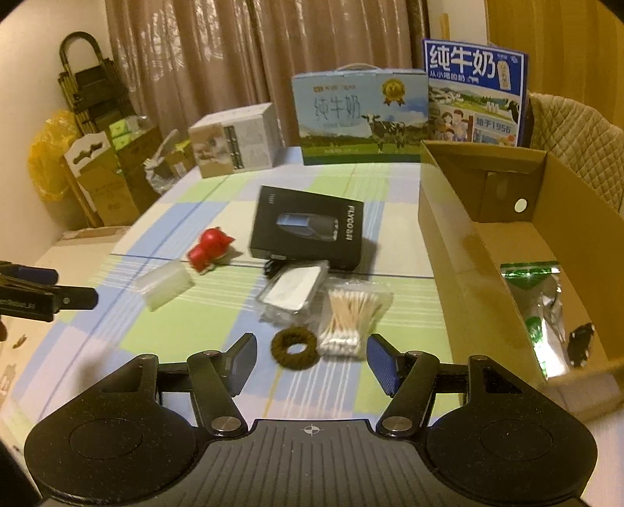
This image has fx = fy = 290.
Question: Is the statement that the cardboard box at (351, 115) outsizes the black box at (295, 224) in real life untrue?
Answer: No.

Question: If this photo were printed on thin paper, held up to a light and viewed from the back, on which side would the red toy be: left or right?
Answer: Right.

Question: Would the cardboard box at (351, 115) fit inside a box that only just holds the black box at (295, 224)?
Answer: No.

